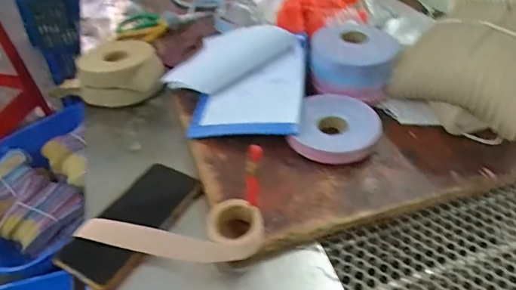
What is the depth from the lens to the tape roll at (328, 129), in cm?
53.9
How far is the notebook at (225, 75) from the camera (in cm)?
59.3
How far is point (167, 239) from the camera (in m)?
0.410
